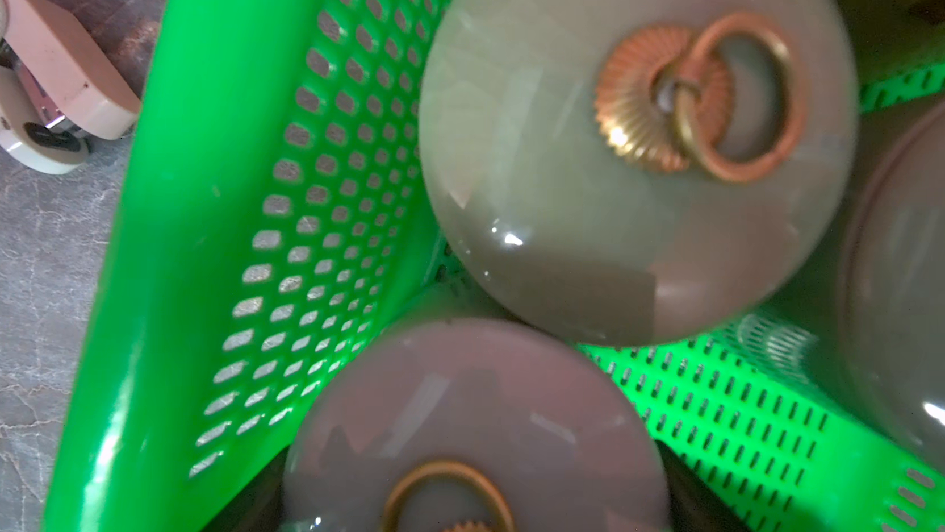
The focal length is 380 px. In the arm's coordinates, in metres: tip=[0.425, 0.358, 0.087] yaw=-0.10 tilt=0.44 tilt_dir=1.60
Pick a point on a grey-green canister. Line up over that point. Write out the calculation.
Grey-green canister: pixel (607, 152)
Spot straight below the gripper: (469, 468)
Error right in the image ≈ 0.025 m
Error up in the image ≈ 0.068 m
Image right, in the arm's axes = (cos(yaw), sin(yaw)) = (cos(-0.10), sin(-0.10)) = (0.995, -0.100)
Image up, in the arm's axes = (-sin(yaw), cos(yaw)) = (0.100, 0.995)
Move = error right × image right + error up × image up = 0.025 × (0.995, -0.100) + 0.068 × (0.100, 0.995) = (0.032, 0.065) m
New position = tip + move = (0.425, 0.358) + (0.032, 0.065) = (0.457, 0.423) m
Length of the move = √(0.032² + 0.065²) = 0.072 m
Lined up before moving (within 0.02 m)? 0.072 ≥ 0.02, so no
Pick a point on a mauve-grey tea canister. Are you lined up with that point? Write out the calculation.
Mauve-grey tea canister: pixel (472, 418)
Spot straight below the gripper: (469, 468)
Error right in the image ≈ 0.002 m
Error up in the image ≈ 0.024 m
Image right, in the arm's axes = (cos(yaw), sin(yaw)) = (cos(-0.10), sin(-0.10)) = (0.995, -0.100)
Image up, in the arm's axes = (-sin(yaw), cos(yaw)) = (0.100, 0.995)
Move = error right × image right + error up × image up = 0.002 × (0.995, -0.100) + 0.024 × (0.100, 0.995) = (0.004, 0.024) m
New position = tip + move = (0.425, 0.358) + (0.004, 0.024) = (0.429, 0.382) m
Length of the move = √(0.004² + 0.024²) = 0.024 m
Lined up (within 0.02 m)? 0.024 ≥ 0.02, so no
